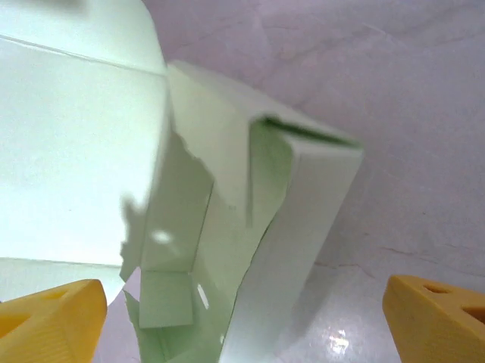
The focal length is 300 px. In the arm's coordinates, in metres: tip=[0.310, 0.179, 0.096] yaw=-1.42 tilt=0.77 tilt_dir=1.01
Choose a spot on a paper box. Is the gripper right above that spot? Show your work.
Paper box: at (83, 90)
Where the gripper would land: (338, 246)
Error right in the picture ~ -0.105 m
Error up in the picture ~ 0.087 m
Picture right, in the arm's axes = (cos(yaw), sin(yaw)) = (cos(-1.42), sin(-1.42)) = (0.150, -0.989)
Picture up, in the arm's axes = (-sin(yaw), cos(yaw)) = (0.989, 0.150)
Move = error right * picture right + error up * picture up = -0.105 * (0.150, -0.989) + 0.087 * (0.989, 0.150) = (0.070, 0.117) m
Target = tip + move = (0.310, 0.179) + (0.070, 0.117) = (0.380, 0.296) m
Distance to move = sqrt(0.070**2 + 0.117**2) = 0.136 m
Lined up (within 0.02 m)? 0.136 >= 0.02, so no
